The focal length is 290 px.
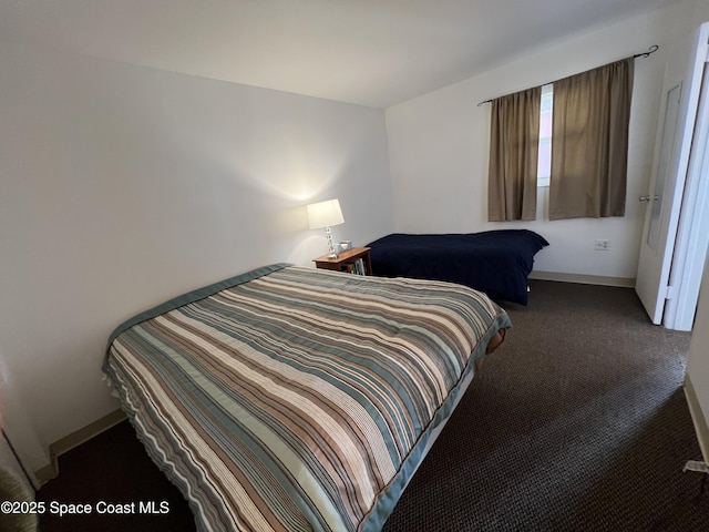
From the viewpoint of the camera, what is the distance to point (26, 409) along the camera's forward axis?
157cm

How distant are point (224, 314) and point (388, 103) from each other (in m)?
3.42

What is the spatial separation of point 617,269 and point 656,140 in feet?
3.91

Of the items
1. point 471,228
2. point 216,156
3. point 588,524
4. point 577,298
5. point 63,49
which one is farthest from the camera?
point 471,228

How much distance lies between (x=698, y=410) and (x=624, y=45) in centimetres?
290

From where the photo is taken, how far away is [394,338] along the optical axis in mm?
1209

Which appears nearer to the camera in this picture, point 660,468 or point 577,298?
point 660,468

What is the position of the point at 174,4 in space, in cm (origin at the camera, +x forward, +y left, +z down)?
(144, 89, -129)

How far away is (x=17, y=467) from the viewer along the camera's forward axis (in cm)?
139

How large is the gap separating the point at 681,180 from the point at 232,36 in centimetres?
298

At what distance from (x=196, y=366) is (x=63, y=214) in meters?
1.31

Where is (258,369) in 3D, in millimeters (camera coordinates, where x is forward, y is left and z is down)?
(1141, 377, 407)

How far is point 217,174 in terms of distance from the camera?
7.75 feet

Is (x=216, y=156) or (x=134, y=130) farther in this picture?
(x=216, y=156)

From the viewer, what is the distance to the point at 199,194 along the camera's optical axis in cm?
227

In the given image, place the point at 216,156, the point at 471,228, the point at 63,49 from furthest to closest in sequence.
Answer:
the point at 471,228 → the point at 216,156 → the point at 63,49

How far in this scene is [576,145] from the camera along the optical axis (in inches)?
111

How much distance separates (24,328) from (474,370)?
244 centimetres

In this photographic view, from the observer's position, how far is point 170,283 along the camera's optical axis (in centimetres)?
214

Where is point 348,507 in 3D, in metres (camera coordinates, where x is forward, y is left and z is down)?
(0.75, 0.02, 0.63)

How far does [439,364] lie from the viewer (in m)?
1.16

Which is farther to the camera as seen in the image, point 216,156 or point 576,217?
point 576,217

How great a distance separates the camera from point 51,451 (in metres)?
1.67
